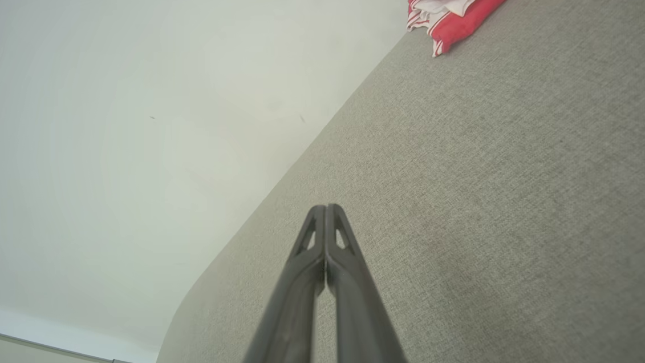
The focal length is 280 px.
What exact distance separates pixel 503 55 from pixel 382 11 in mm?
374

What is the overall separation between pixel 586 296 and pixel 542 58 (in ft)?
0.537

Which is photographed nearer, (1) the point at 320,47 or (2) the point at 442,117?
(2) the point at 442,117

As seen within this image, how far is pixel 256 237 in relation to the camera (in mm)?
431

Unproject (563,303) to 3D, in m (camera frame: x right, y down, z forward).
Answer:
(0.106, 0.053, 0.111)

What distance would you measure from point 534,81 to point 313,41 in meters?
0.447

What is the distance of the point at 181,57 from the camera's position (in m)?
0.560

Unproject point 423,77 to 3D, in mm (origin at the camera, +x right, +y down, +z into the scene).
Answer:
(113, -115, 316)

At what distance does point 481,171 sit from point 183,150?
0.624 m

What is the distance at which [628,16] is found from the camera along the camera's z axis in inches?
6.13

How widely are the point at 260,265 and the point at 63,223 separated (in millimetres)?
626

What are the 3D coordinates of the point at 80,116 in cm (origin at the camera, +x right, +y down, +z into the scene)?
(-48.3, -13.0, 58.1)

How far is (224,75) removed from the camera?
57.7cm

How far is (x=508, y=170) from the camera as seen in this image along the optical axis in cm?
16.3

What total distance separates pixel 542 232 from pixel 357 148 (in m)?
0.237

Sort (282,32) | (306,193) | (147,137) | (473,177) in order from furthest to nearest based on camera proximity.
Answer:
(147,137) → (282,32) → (306,193) → (473,177)

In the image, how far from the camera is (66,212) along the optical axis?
26.27 inches

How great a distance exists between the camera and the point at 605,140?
0.431 ft

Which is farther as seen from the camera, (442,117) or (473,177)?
(442,117)

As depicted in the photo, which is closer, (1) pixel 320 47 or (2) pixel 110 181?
(1) pixel 320 47

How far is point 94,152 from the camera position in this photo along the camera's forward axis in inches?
24.92

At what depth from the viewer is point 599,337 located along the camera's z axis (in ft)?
0.317

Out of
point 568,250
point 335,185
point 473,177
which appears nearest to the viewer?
point 568,250
